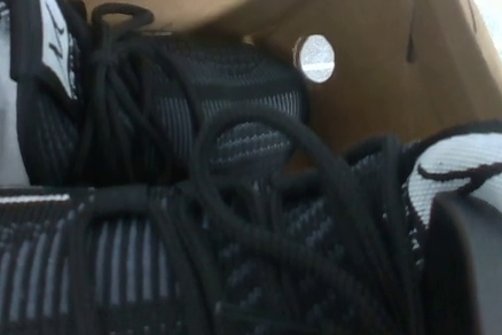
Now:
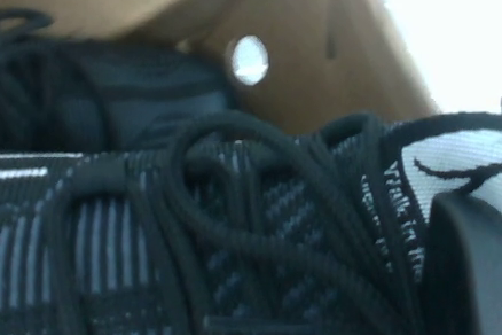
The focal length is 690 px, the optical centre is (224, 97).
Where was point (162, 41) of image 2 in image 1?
[230, 35]
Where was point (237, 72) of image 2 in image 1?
[303, 70]
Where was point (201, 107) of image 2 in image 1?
[279, 106]
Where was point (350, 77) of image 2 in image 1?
[432, 84]
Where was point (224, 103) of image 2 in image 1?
[298, 102]
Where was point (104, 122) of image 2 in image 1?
[196, 121]
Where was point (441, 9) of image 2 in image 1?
[496, 10]
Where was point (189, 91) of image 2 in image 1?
[269, 90]
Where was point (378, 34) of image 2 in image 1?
[469, 43]
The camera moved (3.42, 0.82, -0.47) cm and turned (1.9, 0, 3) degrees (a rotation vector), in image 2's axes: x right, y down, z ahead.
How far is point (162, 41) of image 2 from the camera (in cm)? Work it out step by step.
Same point in image 1: (230, 35)
Lens distortion: small
Without the rotation = (230, 35) rotated by (-1.9, 0, -3) degrees = (227, 58)
Disparity in x = 227 - 162 = 65 px
Pixels from centre = 227 - 224 = 3 px
Depth = (focal length * move right - pixels from centre * move ahead) / disparity = (690 * 3.42 - 3 * (-0.47)) / 65 = (2359.8 - (-1.41)) / 65 = 2361.21 / 65 = 36.3 cm
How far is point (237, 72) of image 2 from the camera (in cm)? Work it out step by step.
Same point in image 1: (303, 70)
Lens distortion: small
Without the rotation = (303, 70) rotated by (-1.9, 0, -3) degrees = (302, 89)
Disparity in x = 302 - 237 = 65 px
Pixels from centre = 302 - 224 = 78 px
Depth = (focal length * move right - pixels from centre * move ahead) / disparity = (690 * 3.42 - 78 * (-0.47)) / 65 = (2359.8 - (-36.66)) / 65 = 2396.46 / 65 = 36.9 cm
